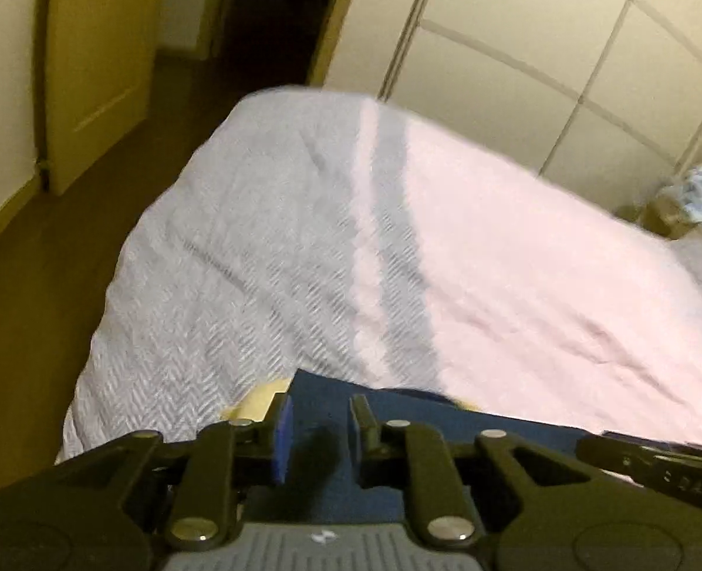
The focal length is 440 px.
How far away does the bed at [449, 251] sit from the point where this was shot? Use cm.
About 64.5 cm
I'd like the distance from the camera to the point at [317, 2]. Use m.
About 2.266 m
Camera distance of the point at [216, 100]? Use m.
About 2.012 m
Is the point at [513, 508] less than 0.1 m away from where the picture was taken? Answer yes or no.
Yes
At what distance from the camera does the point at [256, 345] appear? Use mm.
About 413 mm
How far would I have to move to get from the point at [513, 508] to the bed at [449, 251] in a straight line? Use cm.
About 59.6 cm
